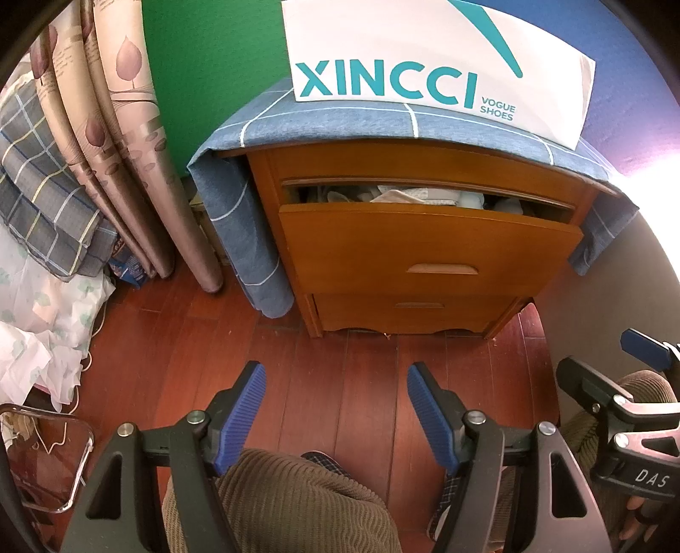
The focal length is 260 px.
Prompt: What's the depth to the surface at (352, 358)? I need it in cm. Roughly is fine.
Response: 56 cm

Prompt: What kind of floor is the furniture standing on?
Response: It stands on a reddish-brown wooden plank floor.

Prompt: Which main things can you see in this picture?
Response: Wooden drawers, shoe box, cloths, curtain, gripper

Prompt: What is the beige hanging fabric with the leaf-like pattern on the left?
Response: Curtain

Prompt: camera to the blue checked cloth at (340, 123) distance pls
I need it in cm. Roughly is fine.
Response: 16 cm

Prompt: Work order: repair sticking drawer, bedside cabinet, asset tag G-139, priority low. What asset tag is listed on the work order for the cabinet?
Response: G-139

Prompt: Does the surface at (446, 182) lie beyond 10 cm of the camera? Return a boolean.
Response: True

